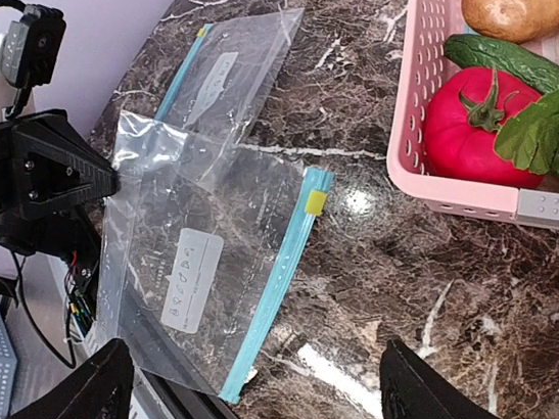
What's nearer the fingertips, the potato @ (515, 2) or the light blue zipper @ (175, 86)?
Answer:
the potato
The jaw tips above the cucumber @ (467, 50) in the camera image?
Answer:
no
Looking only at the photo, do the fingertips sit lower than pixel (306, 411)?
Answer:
no
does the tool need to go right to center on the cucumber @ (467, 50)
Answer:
yes
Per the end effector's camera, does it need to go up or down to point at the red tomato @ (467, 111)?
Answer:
up
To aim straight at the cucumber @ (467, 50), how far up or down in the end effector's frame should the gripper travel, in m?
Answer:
up 0.085 m
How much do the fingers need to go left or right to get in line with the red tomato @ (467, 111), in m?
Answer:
right 0.110 m
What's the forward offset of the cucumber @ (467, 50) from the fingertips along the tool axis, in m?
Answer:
0.160 m
